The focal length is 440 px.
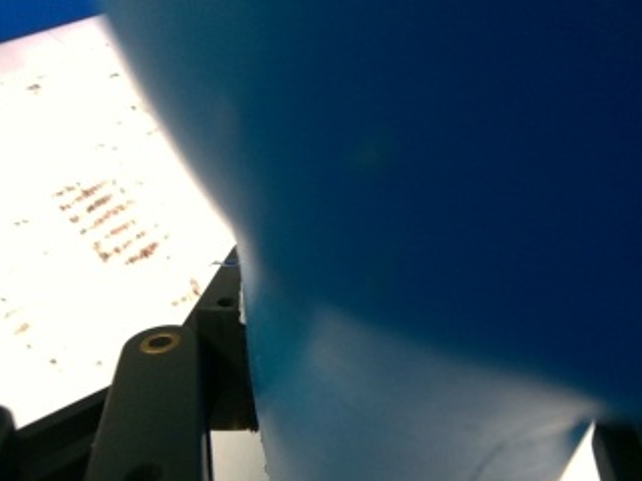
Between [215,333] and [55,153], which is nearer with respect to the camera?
[215,333]

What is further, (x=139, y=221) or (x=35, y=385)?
(x=139, y=221)

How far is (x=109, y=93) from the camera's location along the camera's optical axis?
11.56 inches

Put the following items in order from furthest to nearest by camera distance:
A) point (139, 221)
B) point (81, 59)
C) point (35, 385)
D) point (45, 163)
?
point (81, 59), point (45, 163), point (139, 221), point (35, 385)

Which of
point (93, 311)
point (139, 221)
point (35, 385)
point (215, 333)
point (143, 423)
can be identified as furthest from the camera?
point (139, 221)

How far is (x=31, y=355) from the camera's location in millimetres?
171

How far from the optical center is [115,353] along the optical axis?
0.171 meters

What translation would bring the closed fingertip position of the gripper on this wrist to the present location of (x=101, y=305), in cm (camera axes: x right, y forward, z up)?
(-10.5, 7.3, -2.1)

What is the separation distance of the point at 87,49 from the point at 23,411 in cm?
28.3

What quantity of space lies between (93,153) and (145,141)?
29 millimetres

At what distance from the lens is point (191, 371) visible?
7.0 cm

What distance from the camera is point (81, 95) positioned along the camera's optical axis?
0.959 ft

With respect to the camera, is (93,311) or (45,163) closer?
(93,311)

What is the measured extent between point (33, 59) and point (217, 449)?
32.2 centimetres

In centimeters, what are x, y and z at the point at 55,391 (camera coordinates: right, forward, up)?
(-9.6, 16.1, -5.5)

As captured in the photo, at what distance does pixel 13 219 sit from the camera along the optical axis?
0.218 m

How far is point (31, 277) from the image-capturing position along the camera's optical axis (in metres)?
0.194

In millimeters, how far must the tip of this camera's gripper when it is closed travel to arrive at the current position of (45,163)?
219

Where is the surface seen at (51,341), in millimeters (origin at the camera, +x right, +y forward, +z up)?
(-105, 174, -40)

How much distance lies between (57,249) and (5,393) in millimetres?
68

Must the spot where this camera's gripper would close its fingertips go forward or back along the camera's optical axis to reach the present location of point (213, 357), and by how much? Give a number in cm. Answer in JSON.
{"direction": "back", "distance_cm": 2.7}

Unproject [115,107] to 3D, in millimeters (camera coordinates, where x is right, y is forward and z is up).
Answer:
(-131, 283, 85)

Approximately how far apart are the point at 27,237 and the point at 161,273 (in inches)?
2.81

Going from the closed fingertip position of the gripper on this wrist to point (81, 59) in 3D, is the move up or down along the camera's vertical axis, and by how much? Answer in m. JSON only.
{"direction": "up", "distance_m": 0.140}

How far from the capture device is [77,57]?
12.85 inches

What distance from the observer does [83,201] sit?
226 millimetres

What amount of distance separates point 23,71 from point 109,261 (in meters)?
0.205
